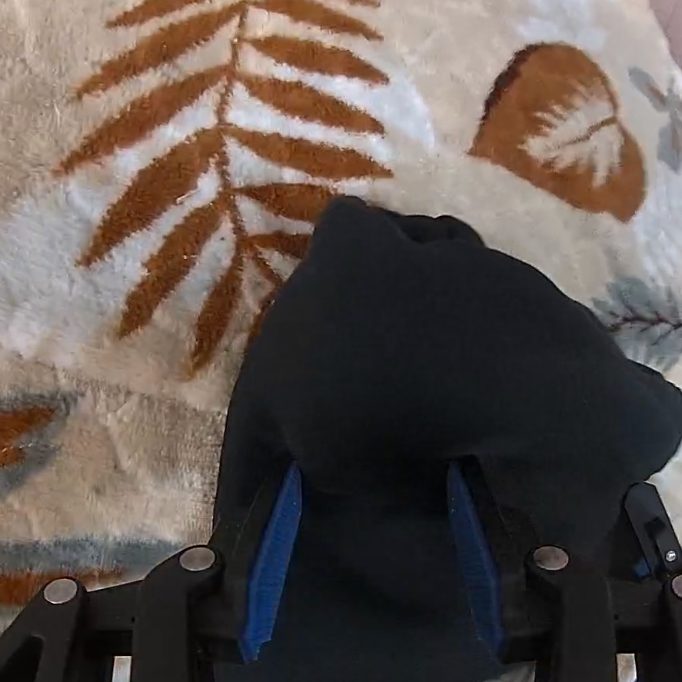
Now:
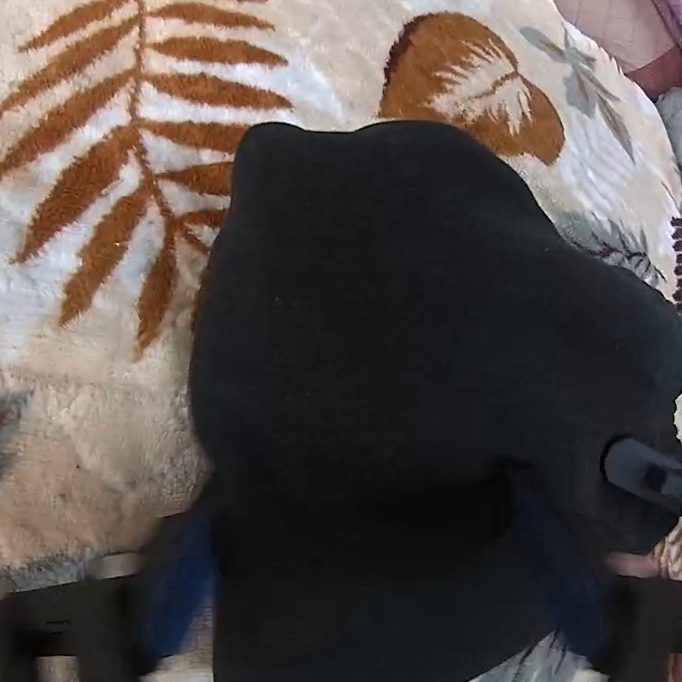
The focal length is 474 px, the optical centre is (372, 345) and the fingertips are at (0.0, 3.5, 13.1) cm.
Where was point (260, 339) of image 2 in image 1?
[311, 386]
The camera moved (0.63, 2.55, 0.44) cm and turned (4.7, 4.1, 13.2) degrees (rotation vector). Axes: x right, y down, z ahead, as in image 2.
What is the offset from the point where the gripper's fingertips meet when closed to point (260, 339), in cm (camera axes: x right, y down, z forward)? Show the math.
Same point in image 1: (311, 386)
Lens distortion: small
Without the rotation = (311, 386) rotated by (-4.7, -4.1, -13.2) degrees = (291, 443)
Parallax in y = 443 - 339 = 104 px
Pixels from centre = 443 - 345 = 98 px
Depth = (focal length * move down - pixels from centre * move ahead) / parallax = (474 * 2.55 - 98 * 0.44) / 104 = (1208.7 - 43.12) / 104 = 1165.58 / 104 = 11.2 cm
Right of the camera = (x - centre x) * depth / focal length = (260 - 372) * 11.2 / 474 = -2.6 cm
Down from the camera = (y - centre y) * depth / focal length = (339 - 345) * 11.2 / 474 = -0.1 cm
From the fingertips = (right, down, depth) - fingertips = (-2.6, -0.1, 11.2) - (0.0, 3.5, 13.1) = (-2.6, -3.6, -1.9) cm
Between the fingers? no
